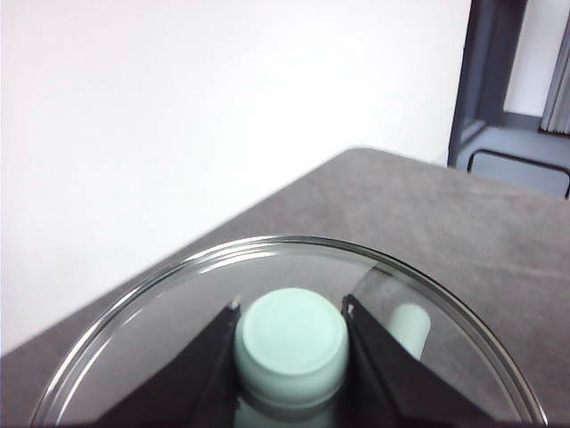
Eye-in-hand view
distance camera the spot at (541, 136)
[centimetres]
Looks like 277 centimetres.
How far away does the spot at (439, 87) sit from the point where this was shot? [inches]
Looks like 46 inches.
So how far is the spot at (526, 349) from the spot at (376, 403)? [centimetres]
Roughly 44 centimetres in a straight line.
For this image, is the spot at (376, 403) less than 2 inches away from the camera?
nope
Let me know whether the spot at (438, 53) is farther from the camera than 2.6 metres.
nope
